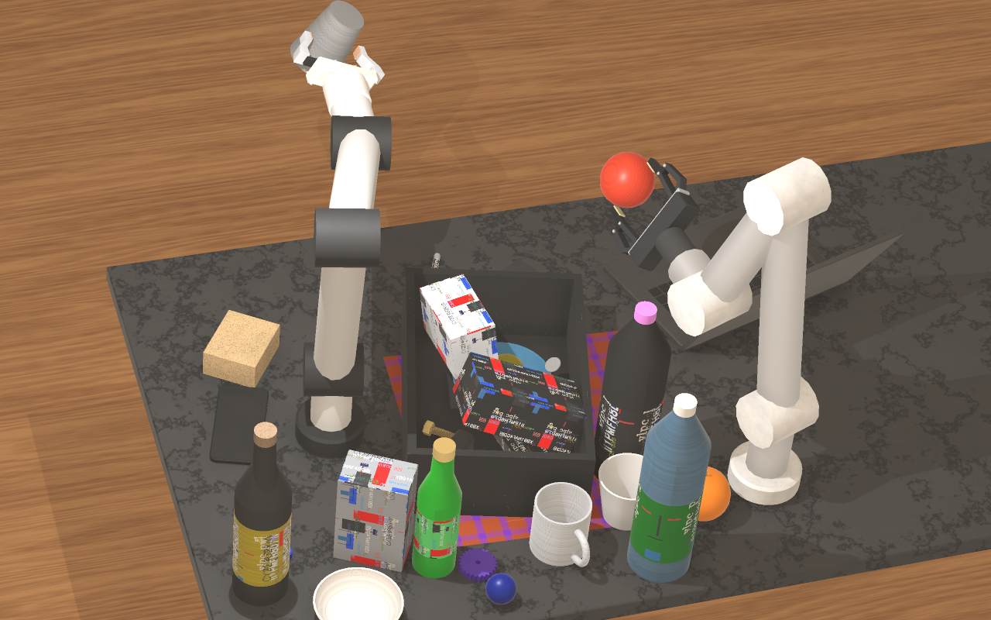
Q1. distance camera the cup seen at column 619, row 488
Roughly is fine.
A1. 13 feet

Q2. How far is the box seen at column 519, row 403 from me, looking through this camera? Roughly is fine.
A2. 13 feet

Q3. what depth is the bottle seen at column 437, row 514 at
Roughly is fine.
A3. 13 feet

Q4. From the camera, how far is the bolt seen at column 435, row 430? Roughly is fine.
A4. 14 feet

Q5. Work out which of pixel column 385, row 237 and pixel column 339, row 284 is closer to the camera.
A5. pixel column 339, row 284

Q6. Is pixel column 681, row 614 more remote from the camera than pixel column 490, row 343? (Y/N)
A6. Y

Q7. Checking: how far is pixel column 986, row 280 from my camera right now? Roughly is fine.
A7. 15 feet

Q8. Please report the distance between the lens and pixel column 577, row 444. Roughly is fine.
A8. 13 feet

